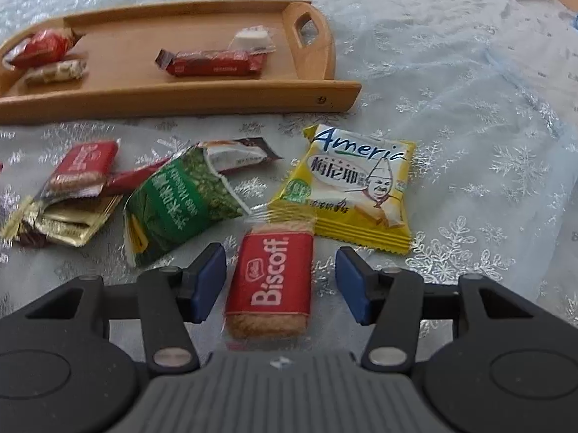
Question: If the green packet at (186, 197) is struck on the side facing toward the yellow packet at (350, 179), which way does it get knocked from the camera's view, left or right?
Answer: Left.

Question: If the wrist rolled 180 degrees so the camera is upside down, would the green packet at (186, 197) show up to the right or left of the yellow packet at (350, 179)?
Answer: Right.

